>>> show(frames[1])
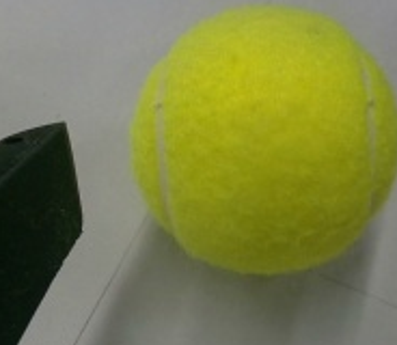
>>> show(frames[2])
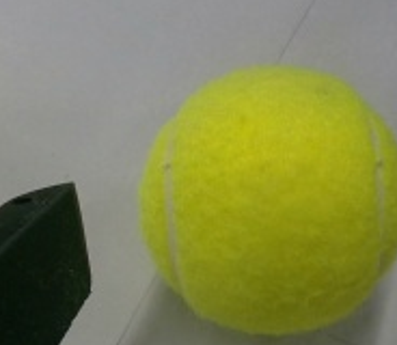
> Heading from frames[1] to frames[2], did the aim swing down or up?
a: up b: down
a: up
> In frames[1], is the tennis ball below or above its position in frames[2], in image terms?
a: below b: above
b: above
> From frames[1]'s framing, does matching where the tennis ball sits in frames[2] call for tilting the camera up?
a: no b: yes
b: yes
